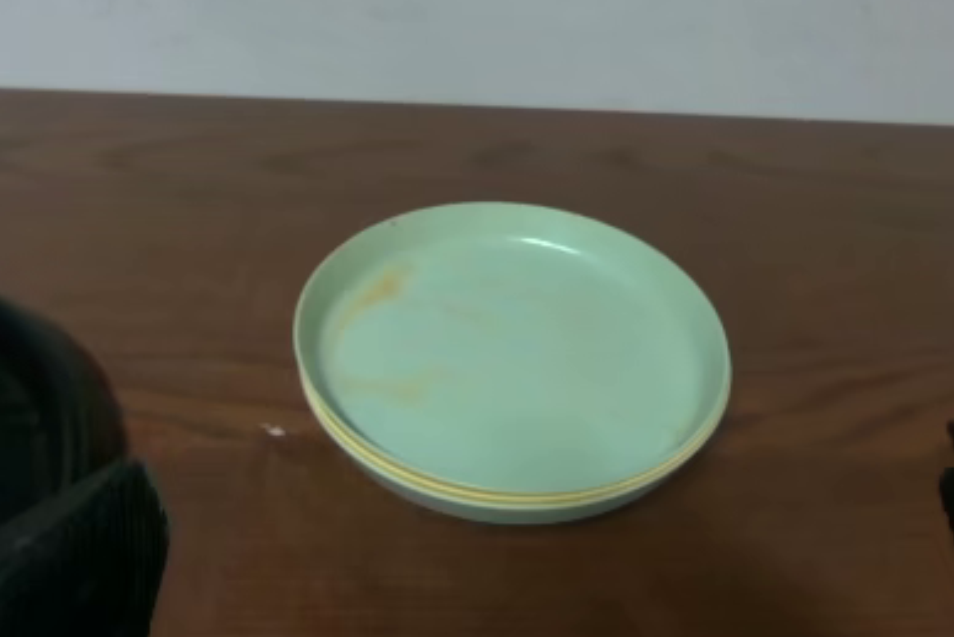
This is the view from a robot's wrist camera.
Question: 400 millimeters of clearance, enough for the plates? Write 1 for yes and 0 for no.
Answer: 1

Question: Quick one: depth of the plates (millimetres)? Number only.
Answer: 350

